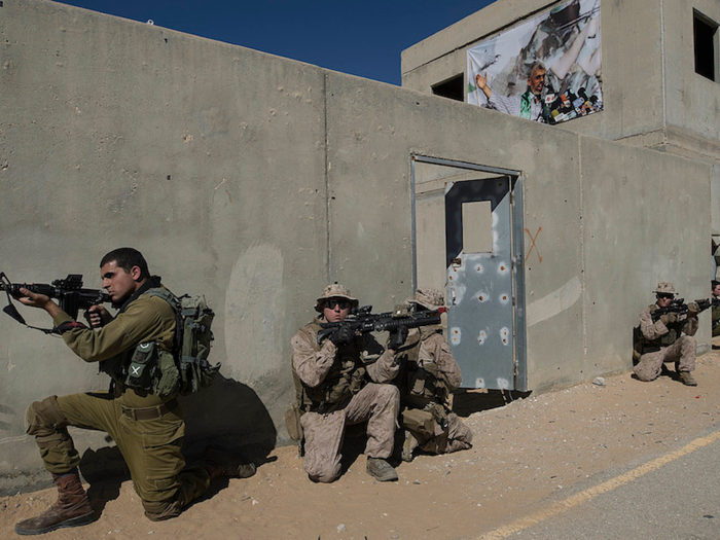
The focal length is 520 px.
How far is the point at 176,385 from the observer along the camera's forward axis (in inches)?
119

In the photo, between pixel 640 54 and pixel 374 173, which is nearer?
pixel 374 173

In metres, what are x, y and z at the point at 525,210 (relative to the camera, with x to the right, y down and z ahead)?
(1.85, -0.67, 5.85)

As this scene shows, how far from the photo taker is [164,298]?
3072mm

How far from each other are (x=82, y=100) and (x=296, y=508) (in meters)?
2.96

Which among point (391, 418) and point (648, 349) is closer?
point (391, 418)

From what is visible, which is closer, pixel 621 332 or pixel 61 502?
pixel 61 502

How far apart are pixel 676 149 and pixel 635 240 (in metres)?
2.68

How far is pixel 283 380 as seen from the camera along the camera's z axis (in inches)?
165

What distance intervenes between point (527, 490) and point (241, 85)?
141 inches

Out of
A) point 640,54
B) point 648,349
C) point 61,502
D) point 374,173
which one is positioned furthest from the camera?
point 640,54

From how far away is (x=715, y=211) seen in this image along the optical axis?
9.48m

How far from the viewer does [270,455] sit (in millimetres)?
4039

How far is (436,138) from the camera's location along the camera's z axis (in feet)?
16.8

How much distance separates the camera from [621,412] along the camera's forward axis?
532cm

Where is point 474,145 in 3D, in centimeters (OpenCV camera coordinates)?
(120, -130, 548)

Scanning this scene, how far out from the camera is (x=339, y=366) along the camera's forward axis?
3785mm

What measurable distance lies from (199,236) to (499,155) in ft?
11.2

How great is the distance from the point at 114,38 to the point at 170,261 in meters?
1.54

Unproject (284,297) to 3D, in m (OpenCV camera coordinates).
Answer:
(-0.61, 0.22, 4.18)

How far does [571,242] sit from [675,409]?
213cm

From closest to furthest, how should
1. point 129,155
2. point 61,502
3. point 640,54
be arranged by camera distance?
point 61,502 → point 129,155 → point 640,54

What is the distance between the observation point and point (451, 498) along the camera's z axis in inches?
136
